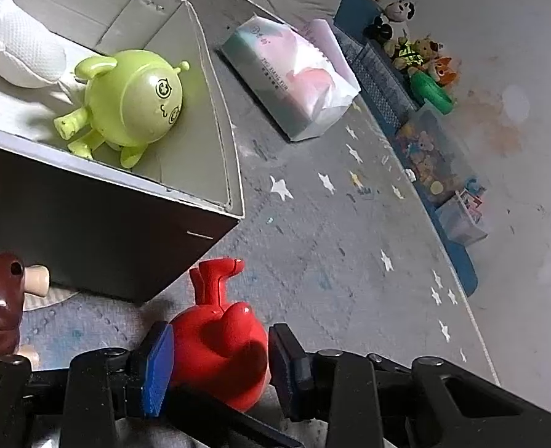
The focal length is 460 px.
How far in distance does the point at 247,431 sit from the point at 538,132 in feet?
6.950

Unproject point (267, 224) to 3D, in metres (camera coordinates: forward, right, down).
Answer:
(0.311, -0.005, 0.000)

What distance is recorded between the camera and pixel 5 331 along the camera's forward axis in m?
0.107

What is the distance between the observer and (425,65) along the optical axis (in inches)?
85.23

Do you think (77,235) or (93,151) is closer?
(77,235)

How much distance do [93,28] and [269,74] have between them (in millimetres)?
176

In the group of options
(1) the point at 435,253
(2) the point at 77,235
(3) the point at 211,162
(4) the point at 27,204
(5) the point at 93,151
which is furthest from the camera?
(1) the point at 435,253

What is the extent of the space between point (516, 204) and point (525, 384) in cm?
78.5

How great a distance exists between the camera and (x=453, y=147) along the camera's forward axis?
1848 mm

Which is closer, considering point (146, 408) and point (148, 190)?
point (146, 408)

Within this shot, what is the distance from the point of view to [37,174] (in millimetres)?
113

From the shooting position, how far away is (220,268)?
0.569 feet

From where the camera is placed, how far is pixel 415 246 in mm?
519

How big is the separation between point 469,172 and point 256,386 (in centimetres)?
189.9

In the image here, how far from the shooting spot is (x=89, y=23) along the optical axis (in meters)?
0.253

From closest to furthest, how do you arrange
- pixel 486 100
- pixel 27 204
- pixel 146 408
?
1. pixel 146 408
2. pixel 27 204
3. pixel 486 100

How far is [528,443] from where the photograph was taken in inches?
2.43

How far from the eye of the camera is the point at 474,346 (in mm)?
502

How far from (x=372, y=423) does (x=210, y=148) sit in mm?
149

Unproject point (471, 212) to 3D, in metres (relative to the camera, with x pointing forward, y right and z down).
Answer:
(1.813, 0.832, -0.045)

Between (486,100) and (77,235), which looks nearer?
(77,235)

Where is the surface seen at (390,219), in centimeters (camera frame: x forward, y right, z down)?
(49.7, 12.7, -0.5)

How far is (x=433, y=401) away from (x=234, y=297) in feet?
0.580
